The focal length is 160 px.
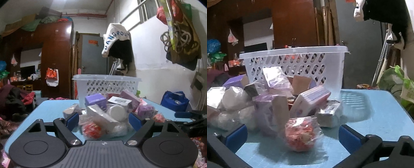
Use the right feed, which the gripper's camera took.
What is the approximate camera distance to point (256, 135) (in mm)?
218

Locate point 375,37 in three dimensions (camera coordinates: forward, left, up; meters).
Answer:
(2.463, -1.139, 0.803)

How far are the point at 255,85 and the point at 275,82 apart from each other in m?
0.032

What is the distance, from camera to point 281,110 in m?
0.203

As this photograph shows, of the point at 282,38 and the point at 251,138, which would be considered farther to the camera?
the point at 282,38

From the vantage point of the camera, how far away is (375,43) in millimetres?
2485

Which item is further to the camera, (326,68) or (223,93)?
(326,68)

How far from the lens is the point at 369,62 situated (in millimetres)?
2563

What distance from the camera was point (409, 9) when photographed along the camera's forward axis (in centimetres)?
96.9

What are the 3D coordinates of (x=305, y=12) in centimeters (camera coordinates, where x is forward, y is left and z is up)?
(237.1, 5.2, 116.5)

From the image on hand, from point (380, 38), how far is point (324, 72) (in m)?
2.544

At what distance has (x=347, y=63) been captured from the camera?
2.666 m

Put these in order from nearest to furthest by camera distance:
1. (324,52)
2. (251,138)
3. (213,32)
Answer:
(251,138), (324,52), (213,32)

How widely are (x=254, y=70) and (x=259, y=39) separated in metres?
3.153

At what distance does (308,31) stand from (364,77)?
123.3cm

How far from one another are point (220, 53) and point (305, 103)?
10.814 ft

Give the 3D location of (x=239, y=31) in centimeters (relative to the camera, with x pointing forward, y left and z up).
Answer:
(319.5, 159.9, 122.9)

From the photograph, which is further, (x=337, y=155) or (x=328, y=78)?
(x=328, y=78)

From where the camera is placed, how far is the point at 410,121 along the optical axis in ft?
0.768

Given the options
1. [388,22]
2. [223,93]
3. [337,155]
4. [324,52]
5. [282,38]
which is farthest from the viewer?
[282,38]

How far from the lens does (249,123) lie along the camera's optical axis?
0.725 feet

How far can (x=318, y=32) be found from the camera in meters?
2.479

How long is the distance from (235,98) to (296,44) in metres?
2.390
